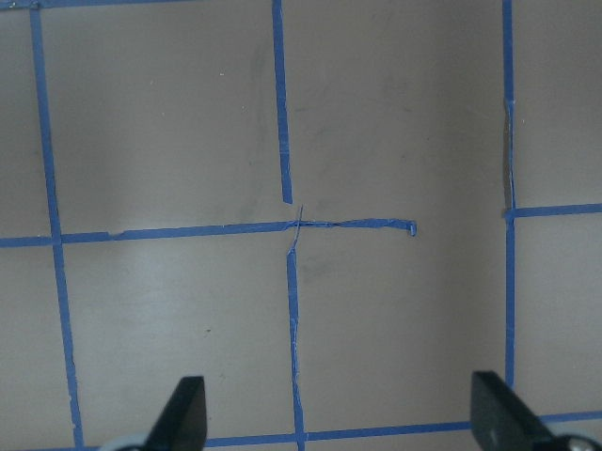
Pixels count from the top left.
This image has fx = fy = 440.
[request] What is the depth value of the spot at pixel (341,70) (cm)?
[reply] 44.6 centimetres, roughly.
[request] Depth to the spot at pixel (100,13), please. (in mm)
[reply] Depth: 433 millimetres.
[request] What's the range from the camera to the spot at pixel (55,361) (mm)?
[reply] 471 millimetres, roughly.
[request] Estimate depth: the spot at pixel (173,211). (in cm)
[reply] The depth is 45.7 centimetres.
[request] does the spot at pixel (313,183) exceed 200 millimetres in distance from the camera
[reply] Yep
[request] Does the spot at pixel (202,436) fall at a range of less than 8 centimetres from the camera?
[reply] Nope
